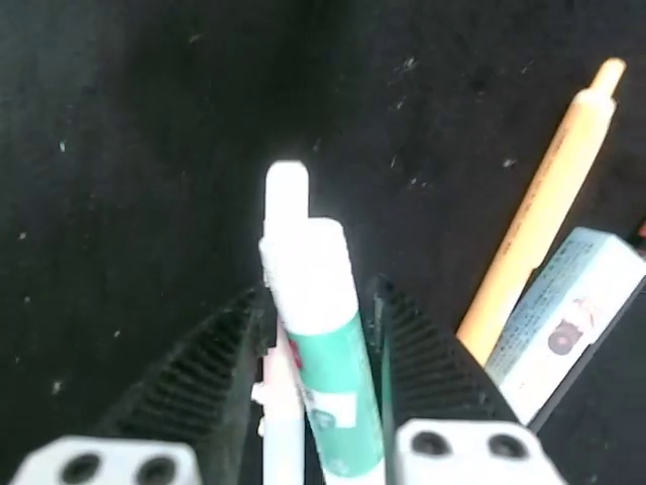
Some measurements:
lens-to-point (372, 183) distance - 133 mm
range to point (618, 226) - 144 mm
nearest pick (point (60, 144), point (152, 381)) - point (152, 381)
